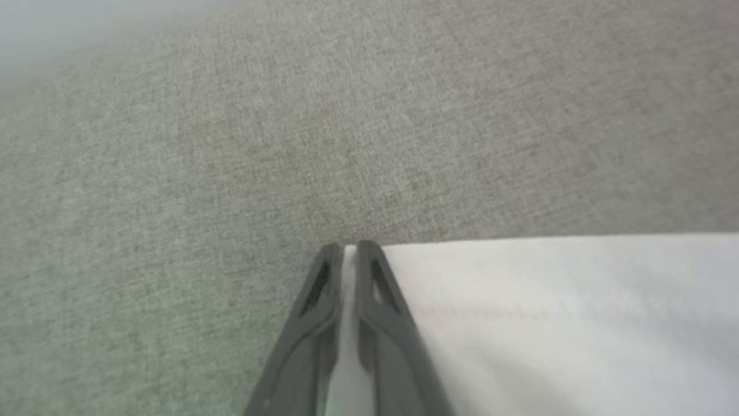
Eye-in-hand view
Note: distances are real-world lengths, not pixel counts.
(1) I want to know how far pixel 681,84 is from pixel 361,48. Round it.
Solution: Best guess: 3 in.
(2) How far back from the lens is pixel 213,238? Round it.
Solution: Looks like 4 in.
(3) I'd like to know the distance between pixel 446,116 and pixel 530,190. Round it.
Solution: Approximately 1 in.
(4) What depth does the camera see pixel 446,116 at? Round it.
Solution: It's about 4 in away.
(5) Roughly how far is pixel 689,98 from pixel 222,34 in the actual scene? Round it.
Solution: Around 5 in.
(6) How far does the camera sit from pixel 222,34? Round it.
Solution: Estimated at 5 in.
